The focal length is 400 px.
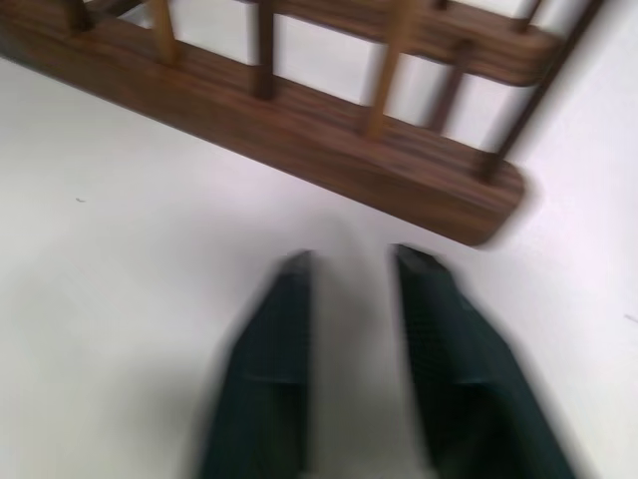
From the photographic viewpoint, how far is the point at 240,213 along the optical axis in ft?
0.43

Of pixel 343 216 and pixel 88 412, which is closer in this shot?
pixel 88 412

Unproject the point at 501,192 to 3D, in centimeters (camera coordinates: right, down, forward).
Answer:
(5.8, -1.5, 12.1)

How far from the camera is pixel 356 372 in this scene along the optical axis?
8.1cm

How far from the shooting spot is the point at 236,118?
0.14m

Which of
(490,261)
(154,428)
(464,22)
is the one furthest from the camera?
(464,22)

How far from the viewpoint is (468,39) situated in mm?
187

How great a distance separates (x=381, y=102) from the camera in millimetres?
118

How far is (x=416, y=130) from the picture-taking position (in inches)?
5.27

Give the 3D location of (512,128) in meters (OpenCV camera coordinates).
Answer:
(0.057, -0.032, 0.112)

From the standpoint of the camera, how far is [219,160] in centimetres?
14.4

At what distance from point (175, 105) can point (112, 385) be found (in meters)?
0.10

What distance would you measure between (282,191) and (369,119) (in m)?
0.04

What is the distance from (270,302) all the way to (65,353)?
0.07m

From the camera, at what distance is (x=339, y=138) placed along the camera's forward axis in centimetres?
12.9

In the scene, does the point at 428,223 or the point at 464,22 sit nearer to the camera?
the point at 428,223

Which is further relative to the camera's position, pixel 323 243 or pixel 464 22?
pixel 464 22

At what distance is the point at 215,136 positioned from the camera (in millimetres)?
146

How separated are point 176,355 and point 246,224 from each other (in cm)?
4.6

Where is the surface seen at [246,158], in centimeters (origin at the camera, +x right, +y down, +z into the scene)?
(-2.5, -3.0, 14.6)

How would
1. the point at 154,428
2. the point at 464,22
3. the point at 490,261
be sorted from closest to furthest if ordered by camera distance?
1. the point at 154,428
2. the point at 490,261
3. the point at 464,22

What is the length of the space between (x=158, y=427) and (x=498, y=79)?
0.20 metres

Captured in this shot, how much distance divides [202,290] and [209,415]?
0.06 metres
